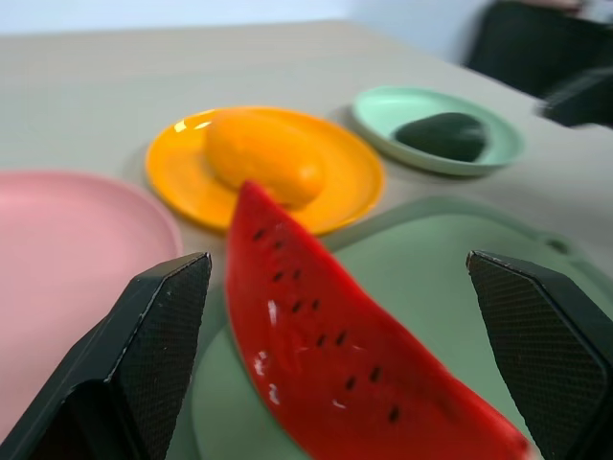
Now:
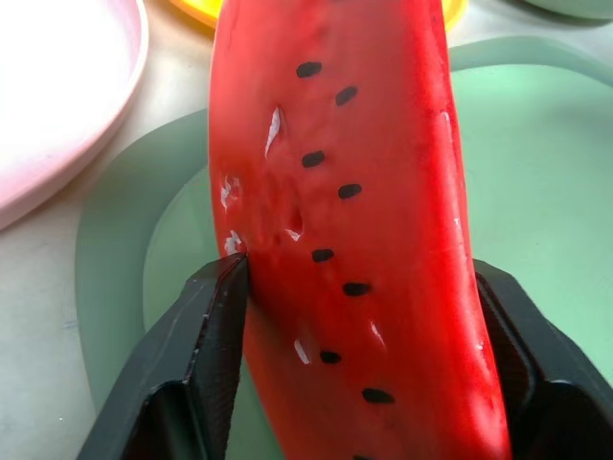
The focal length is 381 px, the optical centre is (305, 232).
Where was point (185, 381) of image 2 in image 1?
on the gripper
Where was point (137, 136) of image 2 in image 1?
hidden
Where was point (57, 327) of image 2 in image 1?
hidden
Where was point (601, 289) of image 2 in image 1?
hidden
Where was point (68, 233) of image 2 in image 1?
hidden
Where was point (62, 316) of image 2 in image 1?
hidden
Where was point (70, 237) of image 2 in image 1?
hidden
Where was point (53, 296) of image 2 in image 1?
hidden
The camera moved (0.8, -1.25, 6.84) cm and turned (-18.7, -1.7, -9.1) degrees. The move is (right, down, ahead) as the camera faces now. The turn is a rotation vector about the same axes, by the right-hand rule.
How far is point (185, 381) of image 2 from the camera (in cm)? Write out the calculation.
In image 1: it moves with the camera, so can't triangulate
Depth by eye: about 5.8 cm
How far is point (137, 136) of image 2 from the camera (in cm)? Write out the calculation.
In image 1: hidden, so can't triangulate
Depth by eye: about 14.6 cm
